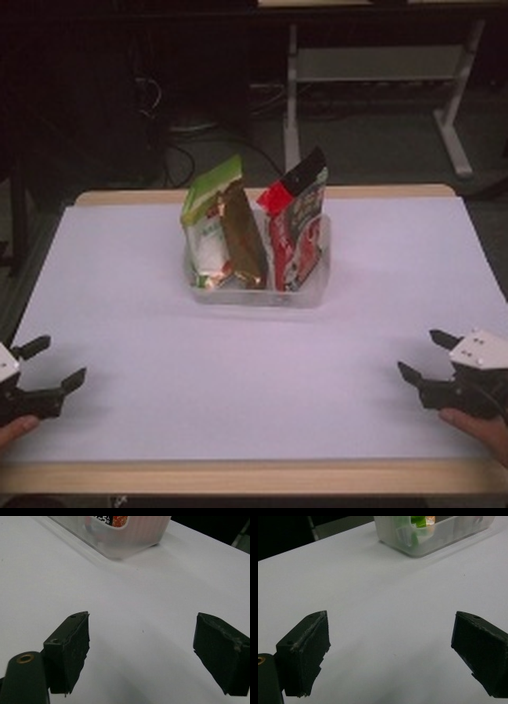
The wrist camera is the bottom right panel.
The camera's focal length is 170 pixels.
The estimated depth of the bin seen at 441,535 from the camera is 11.3 inches.
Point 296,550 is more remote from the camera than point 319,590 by 4.8 inches.
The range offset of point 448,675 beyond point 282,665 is 3.2 inches.
